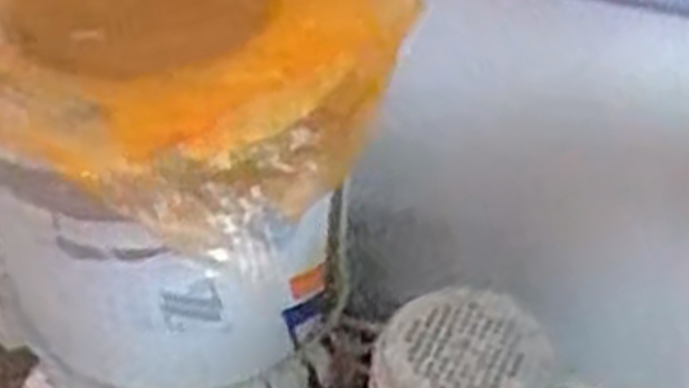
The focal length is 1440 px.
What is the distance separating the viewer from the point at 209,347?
120.2 centimetres

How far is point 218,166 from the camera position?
105.0 centimetres

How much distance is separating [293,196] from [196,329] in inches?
6.74

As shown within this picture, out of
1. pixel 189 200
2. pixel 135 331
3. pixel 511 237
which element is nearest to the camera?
pixel 189 200

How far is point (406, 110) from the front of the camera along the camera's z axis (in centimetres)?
139.7

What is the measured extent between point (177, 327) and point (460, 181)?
391 millimetres

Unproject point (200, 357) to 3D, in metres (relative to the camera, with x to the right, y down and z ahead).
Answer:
(-0.122, 0.137, 1.211)

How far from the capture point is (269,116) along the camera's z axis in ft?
3.63

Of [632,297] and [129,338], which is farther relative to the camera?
[632,297]

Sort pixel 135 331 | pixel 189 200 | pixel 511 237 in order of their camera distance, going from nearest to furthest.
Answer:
pixel 189 200
pixel 135 331
pixel 511 237

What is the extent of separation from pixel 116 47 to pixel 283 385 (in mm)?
376

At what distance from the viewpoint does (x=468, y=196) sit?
1456 millimetres

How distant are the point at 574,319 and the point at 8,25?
69.9cm

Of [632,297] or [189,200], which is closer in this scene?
[189,200]

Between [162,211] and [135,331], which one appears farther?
[135,331]

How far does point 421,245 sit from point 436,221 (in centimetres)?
3.4

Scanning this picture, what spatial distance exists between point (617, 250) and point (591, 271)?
3.7cm

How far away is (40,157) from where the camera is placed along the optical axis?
1.05 m

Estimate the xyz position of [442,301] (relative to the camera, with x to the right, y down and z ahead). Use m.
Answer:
(0.091, 0.099, 1.334)

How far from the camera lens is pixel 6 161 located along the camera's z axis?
3.500 ft

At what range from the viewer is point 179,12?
1.12 m

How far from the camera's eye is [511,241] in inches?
58.41

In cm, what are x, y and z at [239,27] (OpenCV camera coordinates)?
(-8.2, -13.0, 111.9)
